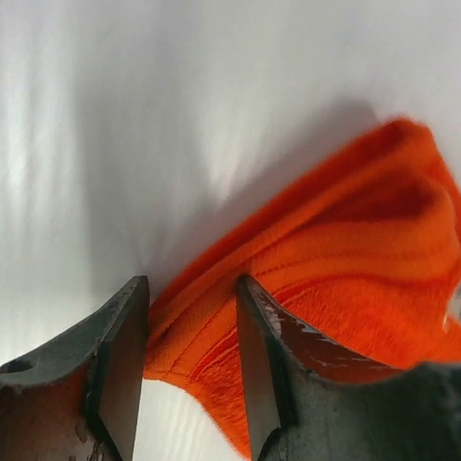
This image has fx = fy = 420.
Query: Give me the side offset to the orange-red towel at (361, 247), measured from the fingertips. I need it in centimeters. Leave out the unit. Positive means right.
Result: 6.2
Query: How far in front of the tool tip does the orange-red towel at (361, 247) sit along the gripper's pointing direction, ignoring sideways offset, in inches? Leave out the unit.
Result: 0.4
